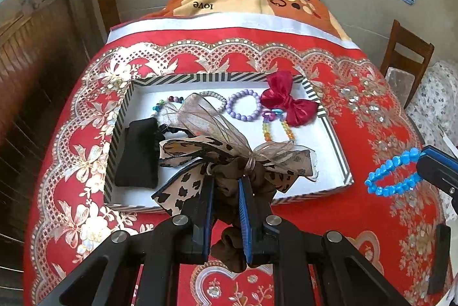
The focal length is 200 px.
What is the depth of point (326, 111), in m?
0.355
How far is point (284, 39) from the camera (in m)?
0.427
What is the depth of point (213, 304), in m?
0.171
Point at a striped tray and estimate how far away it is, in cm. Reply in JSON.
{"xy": [318, 136], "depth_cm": 31.5}
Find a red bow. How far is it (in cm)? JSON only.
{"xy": [302, 111], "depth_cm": 32.3}
